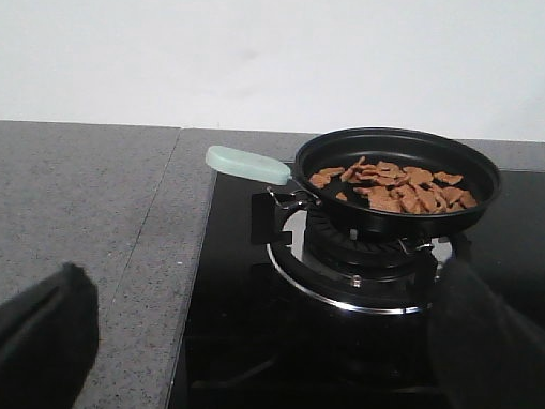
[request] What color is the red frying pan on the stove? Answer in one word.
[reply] Black.
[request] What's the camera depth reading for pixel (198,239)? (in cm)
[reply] 48.4 centimetres
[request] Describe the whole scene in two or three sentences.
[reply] A glossy black stove is set beside a speckled gray counter, with a plain white wall behind. A pan with a pale green handle rests on the burner and holds a number of reddish-brown pieces that look like meat. Two dark, blurry shapes, likely the gripper's fingers, show at the lower left and right edges.
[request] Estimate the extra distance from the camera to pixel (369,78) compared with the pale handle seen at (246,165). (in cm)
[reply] 29.9 centimetres
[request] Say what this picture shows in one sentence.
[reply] A frying pan holding brown pieces of food sits on a burner of a black stove, beside a speckled gray countertop.
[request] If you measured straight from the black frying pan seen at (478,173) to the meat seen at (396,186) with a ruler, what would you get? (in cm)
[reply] 7.6 centimetres
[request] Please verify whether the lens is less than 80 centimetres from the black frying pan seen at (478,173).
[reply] yes
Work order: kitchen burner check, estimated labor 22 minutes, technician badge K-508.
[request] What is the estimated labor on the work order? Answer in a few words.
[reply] 22 minutes.
